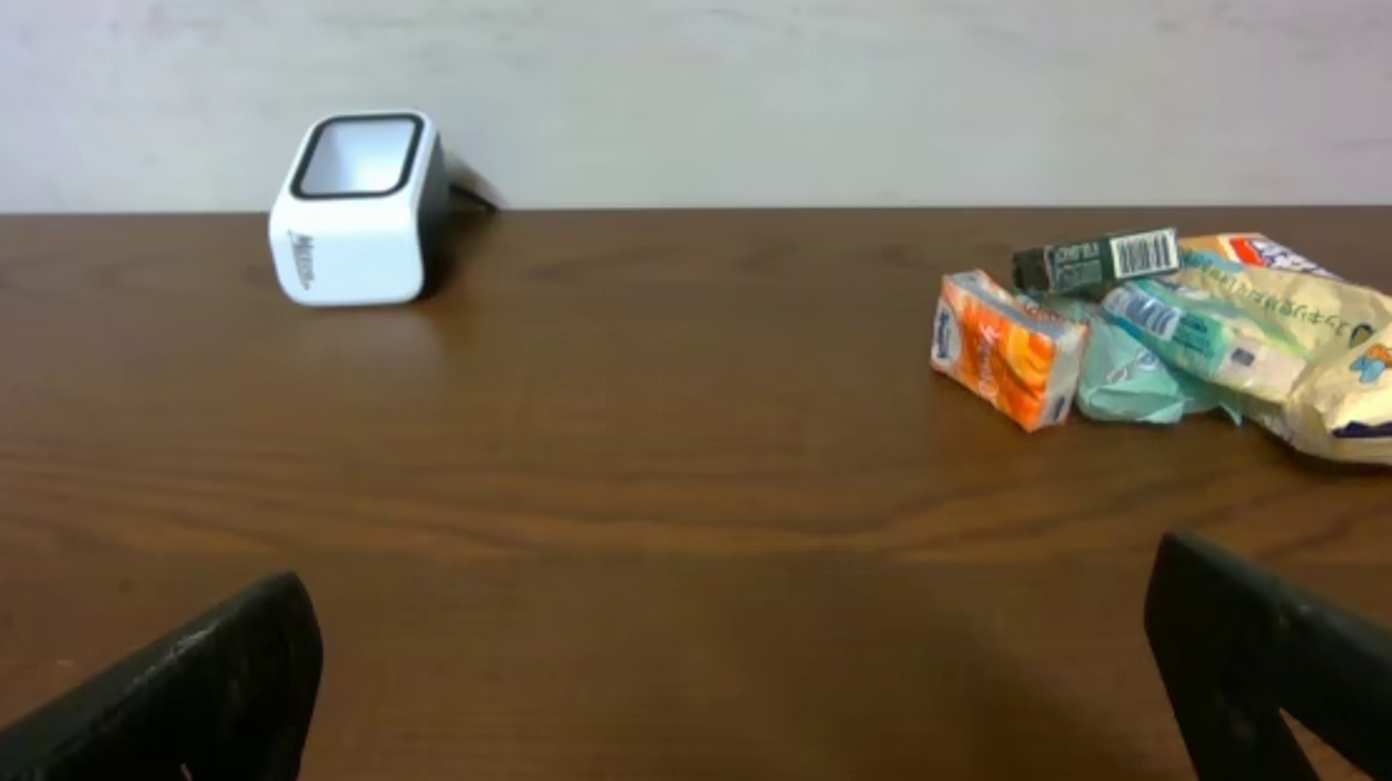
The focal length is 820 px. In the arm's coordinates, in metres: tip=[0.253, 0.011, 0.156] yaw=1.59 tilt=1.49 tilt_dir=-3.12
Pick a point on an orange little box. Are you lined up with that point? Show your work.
Orange little box: pixel (1007, 354)
Where the gripper would land, going straight down: below the image
Gap right in the image ≈ 0.131 m
Gap up in the image ≈ 0.252 m
Image right, in the arm's axes = (cos(yaw), sin(yaw)) = (cos(1.59), sin(1.59)) = (-0.019, 1.000)
Image up, in the arm's axes = (-sin(yaw), cos(yaw)) = (-1.000, -0.019)
Move = gap right × image right + gap up × image up = 0.131 × (-0.019, 1.000) + 0.252 × (-1.000, -0.019) = (-0.254, 0.126) m
New position = tip + move = (0.253, 0.011) + (-0.254, 0.126) = (-0.001, 0.137) m
Length of the move = √((-0.254)² + 0.126²) = 0.284 m
Lined up (within 0.02 m)? 0.284 ≥ 0.02, so no
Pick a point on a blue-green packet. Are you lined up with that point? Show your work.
Blue-green packet: pixel (1160, 349)
Where the gripper would land, going straight down: below the image
Gap right in the image ≈ 0.200 m
Gap up in the image ≈ 0.250 m
Image right, in the arm's axes = (cos(yaw), sin(yaw)) = (cos(1.59), sin(1.59)) = (-0.019, 1.000)
Image up, in the arm's axes = (-sin(yaw), cos(yaw)) = (-1.000, -0.019)
Move = gap right × image right + gap up × image up = 0.200 × (-0.019, 1.000) + 0.250 × (-1.000, -0.019) = (-0.254, 0.195) m
New position = tip + move = (0.253, 0.011) + (-0.254, 0.195) = (-0.001, 0.206) m
Length of the move = √((-0.254)² + 0.195²) = 0.320 m
Lined up (within 0.02 m)? 0.320 ≥ 0.02, so no
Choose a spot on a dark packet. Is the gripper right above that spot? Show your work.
Dark packet: pixel (1095, 261)
Where the gripper would land, going straight down: below the image
Gap right in the image ≈ 0.183 m
Gap up in the image ≈ 0.295 m
Image right, in the arm's axes = (cos(yaw), sin(yaw)) = (cos(1.59), sin(1.59)) = (-0.019, 1.000)
Image up, in the arm's axes = (-sin(yaw), cos(yaw)) = (-1.000, -0.019)
Move = gap right × image right + gap up × image up = 0.183 × (-0.019, 1.000) + 0.295 × (-1.000, -0.019) = (-0.298, 0.177) m
New position = tip + move = (0.253, 0.011) + (-0.298, 0.177) = (-0.045, 0.188) m
Length of the move = √((-0.298)² + 0.177²) = 0.347 m
Lined up (within 0.02 m)? 0.347 ≥ 0.02, so no
